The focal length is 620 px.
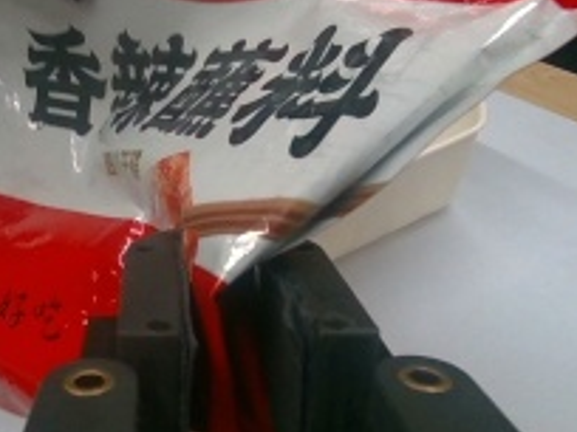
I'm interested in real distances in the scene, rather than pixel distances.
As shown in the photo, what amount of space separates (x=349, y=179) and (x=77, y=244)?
0.061 metres

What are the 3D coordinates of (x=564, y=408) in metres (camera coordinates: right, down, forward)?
(0.096, 0.069, 0.239)

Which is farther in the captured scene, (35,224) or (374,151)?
(35,224)

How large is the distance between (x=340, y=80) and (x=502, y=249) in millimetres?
234

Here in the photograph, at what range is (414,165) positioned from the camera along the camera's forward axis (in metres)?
0.275

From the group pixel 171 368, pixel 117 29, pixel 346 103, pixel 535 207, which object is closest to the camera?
pixel 171 368

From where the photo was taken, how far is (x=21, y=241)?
5.11 inches

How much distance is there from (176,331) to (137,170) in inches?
2.12

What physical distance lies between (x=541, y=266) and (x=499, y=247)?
0.019m

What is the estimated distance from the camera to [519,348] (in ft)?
0.852

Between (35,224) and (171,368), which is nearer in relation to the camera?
(171,368)

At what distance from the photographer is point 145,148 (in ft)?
0.380

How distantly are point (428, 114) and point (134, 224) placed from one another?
5.9 cm

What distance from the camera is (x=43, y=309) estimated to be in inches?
4.32

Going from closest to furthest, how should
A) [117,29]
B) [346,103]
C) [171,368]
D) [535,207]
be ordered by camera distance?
[171,368]
[346,103]
[117,29]
[535,207]

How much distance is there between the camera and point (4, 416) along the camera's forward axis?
0.714ft

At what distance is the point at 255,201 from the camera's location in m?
0.092

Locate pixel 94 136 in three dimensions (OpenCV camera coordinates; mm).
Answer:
(-44, -18, 136)

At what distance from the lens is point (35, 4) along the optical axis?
13.4cm

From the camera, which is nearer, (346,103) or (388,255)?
(346,103)

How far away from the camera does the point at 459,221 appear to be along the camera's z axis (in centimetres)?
32.3

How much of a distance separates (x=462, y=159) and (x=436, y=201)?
25 mm

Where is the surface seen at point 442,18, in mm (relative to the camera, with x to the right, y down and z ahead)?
(21, -28, 93)
